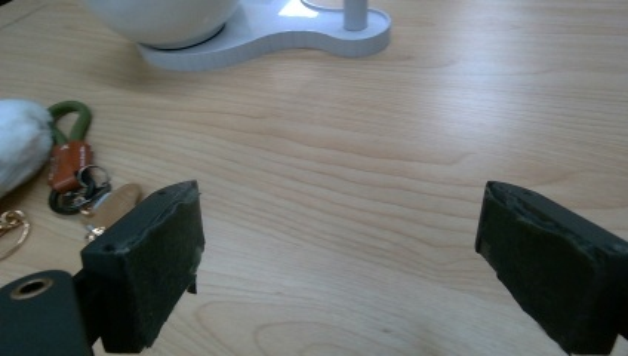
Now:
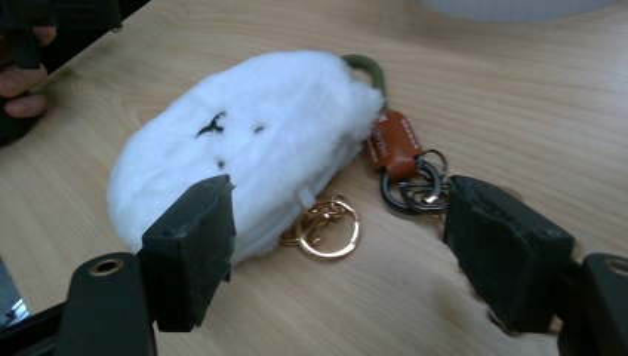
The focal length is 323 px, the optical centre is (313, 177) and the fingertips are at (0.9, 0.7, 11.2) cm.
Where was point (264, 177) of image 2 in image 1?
out of view
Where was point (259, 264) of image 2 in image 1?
out of view
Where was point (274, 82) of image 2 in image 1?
out of view
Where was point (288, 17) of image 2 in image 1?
[34, 72]
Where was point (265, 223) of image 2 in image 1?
out of view
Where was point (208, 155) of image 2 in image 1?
out of view
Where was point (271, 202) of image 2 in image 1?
out of view
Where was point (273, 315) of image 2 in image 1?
out of view
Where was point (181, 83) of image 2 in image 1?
out of view
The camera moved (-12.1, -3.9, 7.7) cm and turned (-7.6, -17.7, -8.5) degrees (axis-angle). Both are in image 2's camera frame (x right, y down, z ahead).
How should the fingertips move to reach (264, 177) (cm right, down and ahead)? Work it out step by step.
Match in image 1: out of view, so can't triangulate
Depth ≈ 13.8 cm
Right of the camera = (x - centre x) · depth / focal length = (264 - 313) · 13.8 / 323 = -2.1 cm
Down from the camera = (y - centre y) · depth / focal length = (177 - 177) · 13.8 / 323 = 0.0 cm
From the fingertips = (right, down, depth) - fingertips = (-2.1, 0.0, 13.8) - (0.9, 0.7, 11.2) = (-3.0, -0.7, 2.6) cm
Between the fingers? no
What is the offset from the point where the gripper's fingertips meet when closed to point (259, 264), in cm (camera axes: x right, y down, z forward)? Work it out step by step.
Match in image 1: out of view, so can't triangulate
Depth ≈ 15.0 cm
Right of the camera = (x - centre x) · depth / focal length = (259 - 313) · 15.0 / 323 = -2.5 cm
Down from the camera = (y - centre y) · depth / focal length = (264 - 177) · 15.0 / 323 = 4.0 cm
From the fingertips = (right, down, depth) - fingertips = (-2.5, 4.0, 15.0) - (0.9, 0.7, 11.2) = (-3.4, 3.3, 3.8) cm
Between the fingers? no
